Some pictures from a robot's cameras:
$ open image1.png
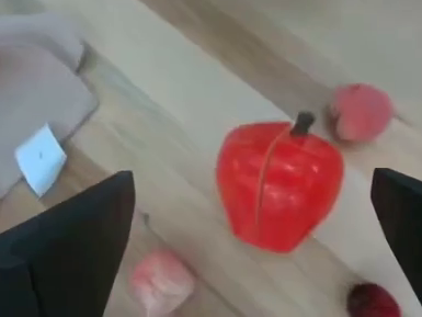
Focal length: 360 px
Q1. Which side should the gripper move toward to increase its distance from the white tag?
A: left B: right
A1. B

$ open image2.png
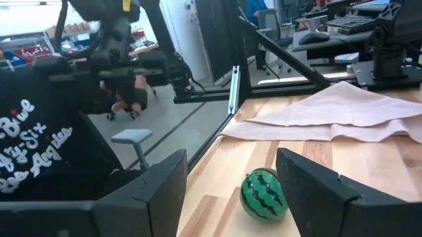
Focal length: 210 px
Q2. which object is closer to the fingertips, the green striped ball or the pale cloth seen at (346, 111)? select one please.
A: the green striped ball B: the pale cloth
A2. A

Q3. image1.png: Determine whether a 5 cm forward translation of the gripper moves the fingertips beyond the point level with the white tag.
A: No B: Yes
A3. A

